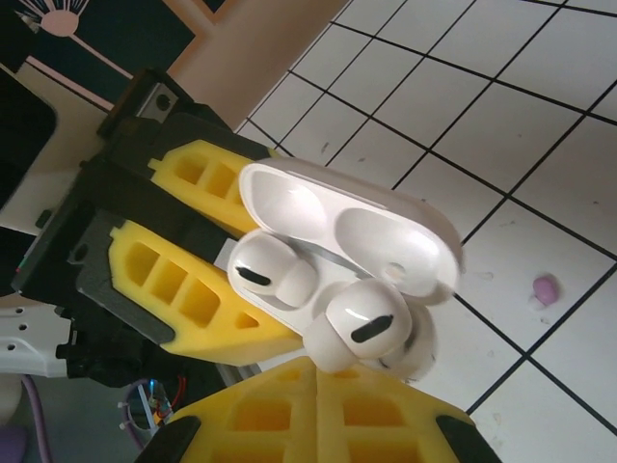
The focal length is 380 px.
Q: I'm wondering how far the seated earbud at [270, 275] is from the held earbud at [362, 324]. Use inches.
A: 1.2 inches
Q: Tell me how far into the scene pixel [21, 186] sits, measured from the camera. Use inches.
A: 5.0 inches
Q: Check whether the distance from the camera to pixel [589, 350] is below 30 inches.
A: yes
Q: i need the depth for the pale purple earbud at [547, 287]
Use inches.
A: 11.7 inches
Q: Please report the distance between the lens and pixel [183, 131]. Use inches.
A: 5.2 inches
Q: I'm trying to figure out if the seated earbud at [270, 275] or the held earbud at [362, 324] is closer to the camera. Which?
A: the held earbud
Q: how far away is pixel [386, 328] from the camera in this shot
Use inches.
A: 2.8 inches
